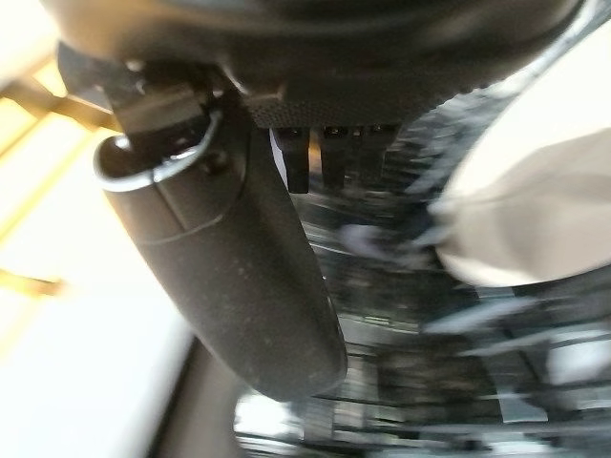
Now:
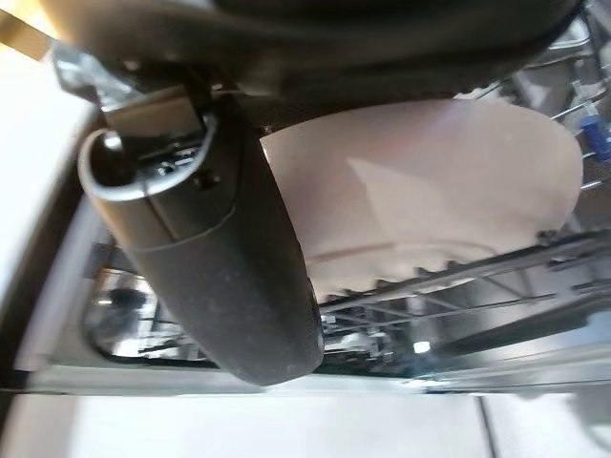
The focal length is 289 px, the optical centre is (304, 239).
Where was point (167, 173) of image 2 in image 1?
moved
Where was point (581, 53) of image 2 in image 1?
out of view
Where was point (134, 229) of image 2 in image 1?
on the gripper
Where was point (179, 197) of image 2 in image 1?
on the gripper
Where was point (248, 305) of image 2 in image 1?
on the gripper
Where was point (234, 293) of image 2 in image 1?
on the gripper
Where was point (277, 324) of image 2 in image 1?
on the gripper
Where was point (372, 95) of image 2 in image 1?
on the gripper
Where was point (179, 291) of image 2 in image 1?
on the gripper
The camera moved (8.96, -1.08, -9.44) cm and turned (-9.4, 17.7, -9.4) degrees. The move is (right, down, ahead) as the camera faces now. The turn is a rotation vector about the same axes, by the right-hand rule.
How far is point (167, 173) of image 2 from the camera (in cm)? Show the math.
In image 1: it moved, so can't triangulate
Estimated depth ≈ 5.0 cm
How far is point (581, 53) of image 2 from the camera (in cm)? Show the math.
In image 1: out of view, so can't triangulate
Estimated depth ≈ 16.9 cm
